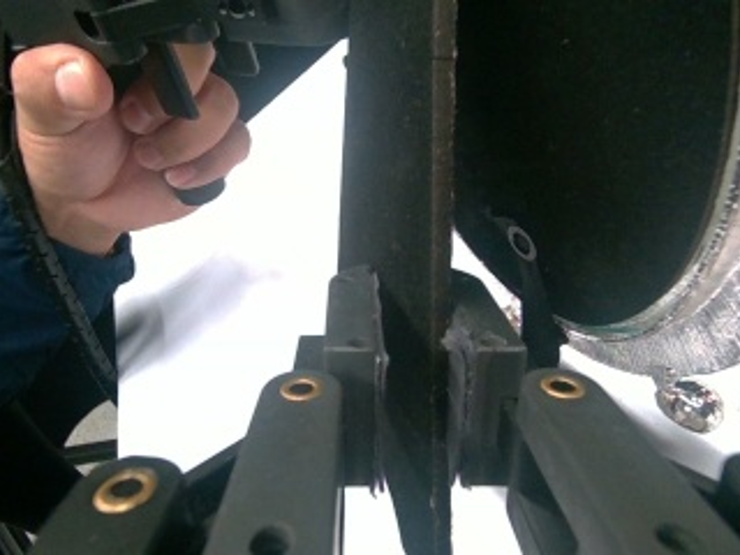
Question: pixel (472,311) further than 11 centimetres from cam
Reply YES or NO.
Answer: NO.

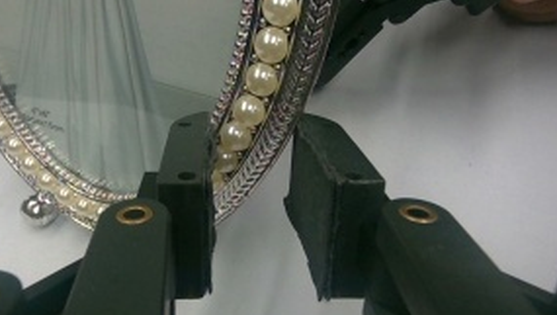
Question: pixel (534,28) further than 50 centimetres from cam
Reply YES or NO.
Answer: NO.

